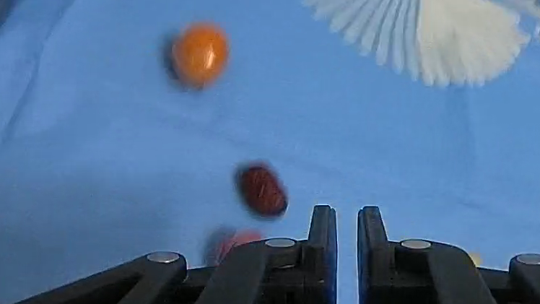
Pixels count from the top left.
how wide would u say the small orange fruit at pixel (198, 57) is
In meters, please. approximately 0.041 meters
